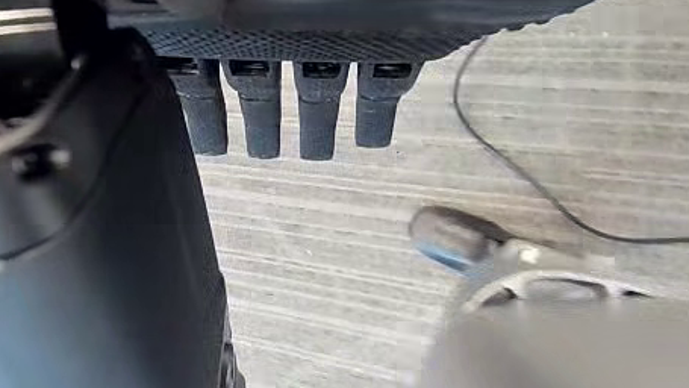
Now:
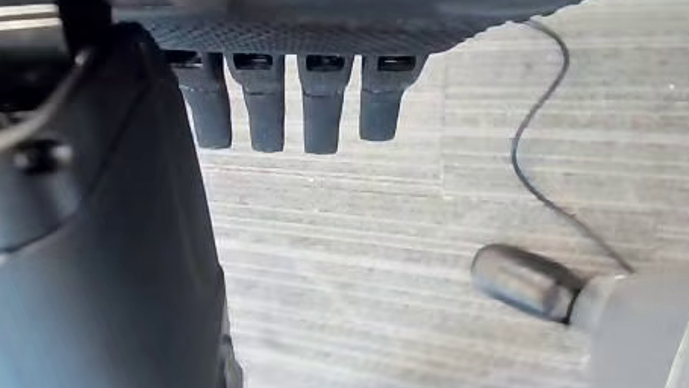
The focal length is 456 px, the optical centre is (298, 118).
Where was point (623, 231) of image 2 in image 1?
[555, 172]
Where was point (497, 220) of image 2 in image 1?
[439, 163]
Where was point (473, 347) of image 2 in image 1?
[410, 287]
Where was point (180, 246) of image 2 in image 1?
on the gripper
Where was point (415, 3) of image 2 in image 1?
on the gripper
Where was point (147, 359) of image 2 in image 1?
on the gripper
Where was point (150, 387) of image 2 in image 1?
on the gripper
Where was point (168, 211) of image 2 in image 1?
on the gripper
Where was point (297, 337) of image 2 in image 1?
[243, 276]
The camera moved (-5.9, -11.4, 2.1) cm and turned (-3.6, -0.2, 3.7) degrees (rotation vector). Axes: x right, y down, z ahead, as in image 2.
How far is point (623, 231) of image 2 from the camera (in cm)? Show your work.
Same point in image 1: (555, 172)
Lens distortion: small
Without the rotation = (555, 172) rotated by (3.6, 0.2, -3.7) degrees = (558, 127)
Shift in y = 127 − 231 = -104 px
Pixels from centre = 127 − 118 = 9 px
Depth = (focal length × move down − pixels from centre × move ahead) / shift = (456 × (-11.4) − 9 × 2.1) / (-104) = (-5198.4 − 18.9) / (-104) = -5217.3 / (-104) = 50.2 cm
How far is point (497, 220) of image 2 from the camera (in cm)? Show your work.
Same point in image 1: (439, 163)
Lens distortion: small
Without the rotation = (439, 163) rotated by (3.6, 0.2, -3.7) degrees = (442, 125)
Shift in y = 125 − 220 = -95 px
Pixels from centre = 125 − 118 = 7 px
Depth = (focal length × move down − pixels from centre × move ahead) / shift = (456 × (-11.4) − 7 × 2.1) / (-95) = (-5198.4 − 14.7) / (-95) = -5213.1 / (-95) = 54.9 cm
